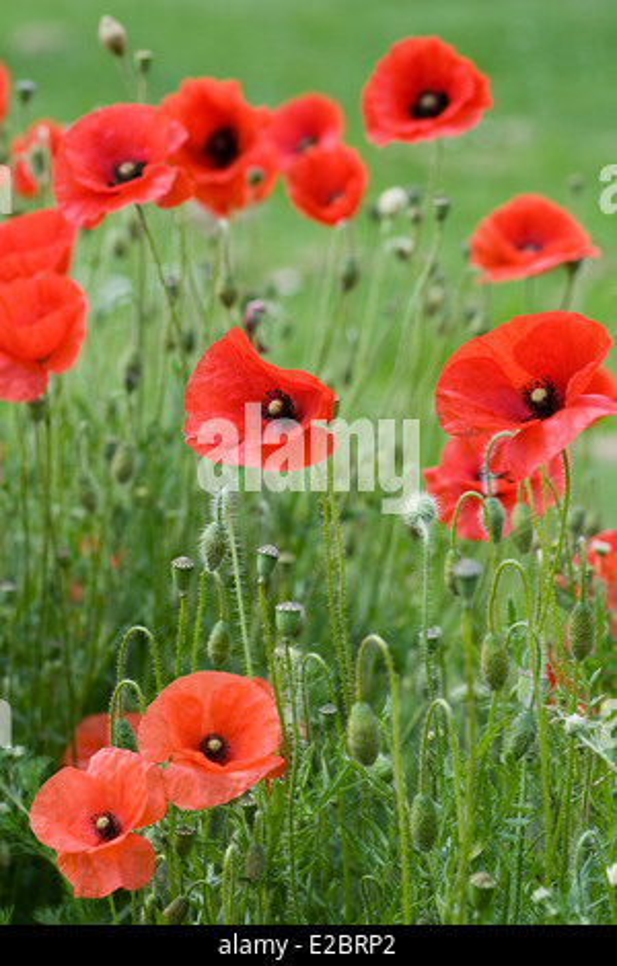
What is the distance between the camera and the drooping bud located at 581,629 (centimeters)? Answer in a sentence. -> Relative to the camera, the drooping bud located at 581,629 sits at a depth of 87.8 cm.
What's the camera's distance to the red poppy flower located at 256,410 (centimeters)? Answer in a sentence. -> Measured from the camera, the red poppy flower located at 256,410 is 90.1 cm away.
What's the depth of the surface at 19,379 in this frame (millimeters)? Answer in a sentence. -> The distance from the camera to the surface at 19,379 is 1027 mm.
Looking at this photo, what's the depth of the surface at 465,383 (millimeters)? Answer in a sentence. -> Looking through the camera, the surface at 465,383 is about 876 mm away.
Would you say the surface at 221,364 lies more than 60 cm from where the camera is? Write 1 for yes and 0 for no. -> 1
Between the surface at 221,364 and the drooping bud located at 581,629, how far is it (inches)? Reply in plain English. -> Straight-line distance, the drooping bud located at 581,629 to the surface at 221,364: 7.1 in.
